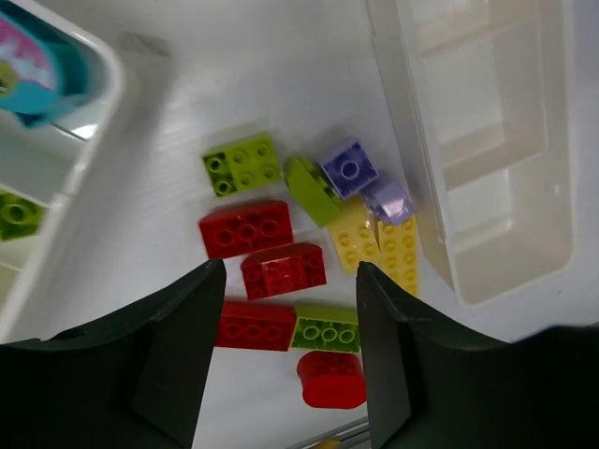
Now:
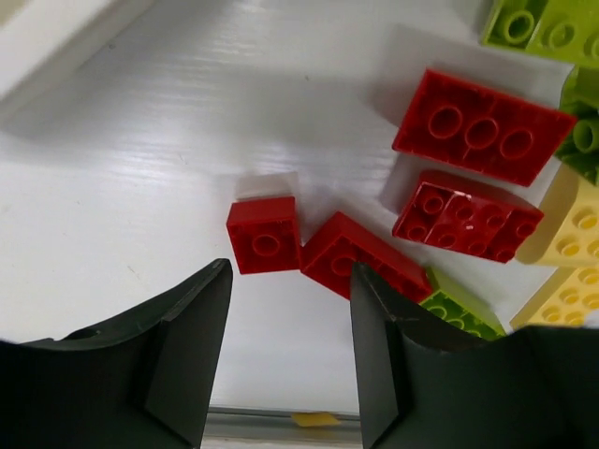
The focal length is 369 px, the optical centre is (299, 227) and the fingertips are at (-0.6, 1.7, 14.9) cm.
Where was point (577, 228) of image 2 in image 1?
[346, 246]
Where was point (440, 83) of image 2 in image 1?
[208, 224]
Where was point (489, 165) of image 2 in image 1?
[267, 242]
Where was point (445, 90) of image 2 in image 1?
[212, 225]
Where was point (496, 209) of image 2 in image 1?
[293, 259]
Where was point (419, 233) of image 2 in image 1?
[258, 293]
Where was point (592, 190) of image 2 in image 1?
[337, 223]
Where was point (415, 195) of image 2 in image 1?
[241, 275]
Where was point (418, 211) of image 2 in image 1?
[248, 283]
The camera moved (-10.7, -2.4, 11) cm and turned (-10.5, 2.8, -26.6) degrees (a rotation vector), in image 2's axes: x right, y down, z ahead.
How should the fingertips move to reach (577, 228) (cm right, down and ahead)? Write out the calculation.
Same point in image 1: (346, 246)
Lens distortion: small
Corrected for the turn = (346, 246) rotated by (10.5, -2.8, 26.6) degrees = (330, 196)
Parallax in x = 330 − 577 = -247 px
Pixels from centre = 330 − 299 = 31 px
Depth = (focal length × move right − pixels from centre × move ahead) / parallax = (369 × (-10.7) − 31 × 11) / (-247) = (-3948.3 − 341) / (-247) = -4289.3 / (-247) = 17.4 cm
Right of the camera ≈ 13.3 cm
Down from the camera ≈ 0.0 cm
From the fingertips = (right, down, depth) − fingertips = (13.3, 0.0, 17.4) − (-0.6, 1.7, 14.9) = (13.9, -1.7, 2.5) cm
Would closing now pinch that exact spot? no
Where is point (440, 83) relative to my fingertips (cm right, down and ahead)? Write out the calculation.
Same point in image 1: (208, 224)
Lens distortion: small
Corrected for the turn = (208, 224) rotated by (10.5, -2.8, 26.6) degrees = (214, 111)
Parallax in x = 214 − 440 = -226 px
Pixels from centre = 214 − 299 = -85 px
Depth = (focal length × move right − pixels from centre × move ahead) / parallax = (369 × (-10.7) − (-85) × 11) / (-226) = (-3948.3 − (-935)) / (-226) = -3013.3 / (-226) = 13.3 cm
Right of the camera = (x − centre x) × depth / focal length = (440 − 299) × 13.3 / 369 = 5.1 cm
Down from the camera = (y − centre y) × depth / focal length = (83 − 227) × 13.3 / 369 = -5.2 cm
From the fingertips = (right, down, depth) − fingertips = (5.1, -5.2, 13.3) − (-0.6, 1.7, 14.9) = (5.7, -6.9, -1.6) cm
Would closing now pinch that exact spot? no
